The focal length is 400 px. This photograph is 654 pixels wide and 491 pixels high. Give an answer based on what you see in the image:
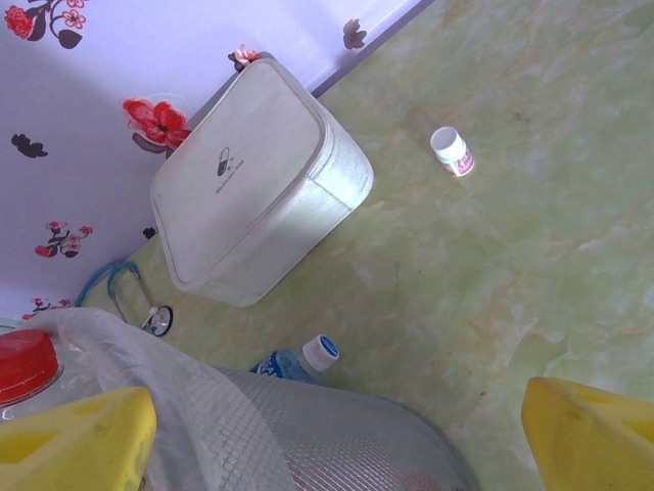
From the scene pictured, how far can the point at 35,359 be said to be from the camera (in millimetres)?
153

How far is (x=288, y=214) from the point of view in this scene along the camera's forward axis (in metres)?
0.414

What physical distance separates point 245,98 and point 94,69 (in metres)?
0.185

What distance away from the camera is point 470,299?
1.156 feet

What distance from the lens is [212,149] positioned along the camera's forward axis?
50.9cm

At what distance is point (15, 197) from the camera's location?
596 millimetres

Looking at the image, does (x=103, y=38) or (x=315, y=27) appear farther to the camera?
(x=315, y=27)

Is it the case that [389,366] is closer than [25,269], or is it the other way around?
[389,366]

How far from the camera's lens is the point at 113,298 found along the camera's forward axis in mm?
700

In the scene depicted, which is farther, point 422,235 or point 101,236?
point 101,236

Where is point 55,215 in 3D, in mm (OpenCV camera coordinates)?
(-445, -50, 640)

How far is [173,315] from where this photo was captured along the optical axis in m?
0.592

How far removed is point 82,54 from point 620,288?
1.948ft

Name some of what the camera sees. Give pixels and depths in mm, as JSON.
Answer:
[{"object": "blue-capped bottle", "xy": [307, 357], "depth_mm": 381}]

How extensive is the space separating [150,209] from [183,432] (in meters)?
0.641

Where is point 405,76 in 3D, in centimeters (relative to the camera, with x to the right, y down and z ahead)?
(9.2, -20.7, 48.3)

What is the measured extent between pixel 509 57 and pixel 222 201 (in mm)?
345

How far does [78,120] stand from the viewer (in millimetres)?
525
